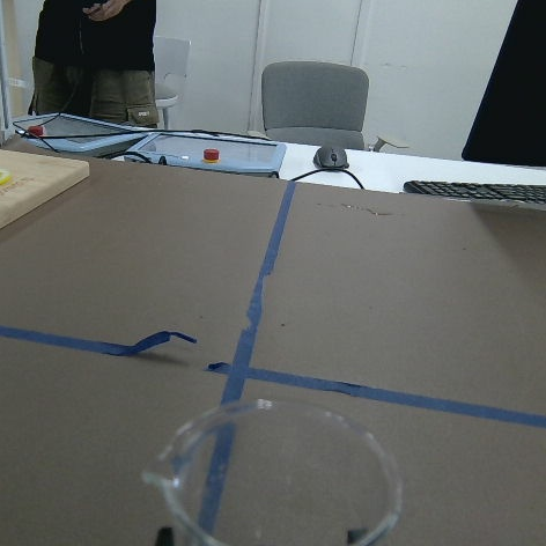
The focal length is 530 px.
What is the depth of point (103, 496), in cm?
22.4
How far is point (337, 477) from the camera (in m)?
0.24
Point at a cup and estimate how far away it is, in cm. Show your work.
Location: (263, 471)
Endpoints: (144, 472), (397, 472)
Apparent size = 397 − 144 = 253 px
Physical size ≈ 11.5 cm
Depth = focal length × physical size / apparent size = 530 × 11.5 / 253 = 24.1 cm
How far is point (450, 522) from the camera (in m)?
0.22
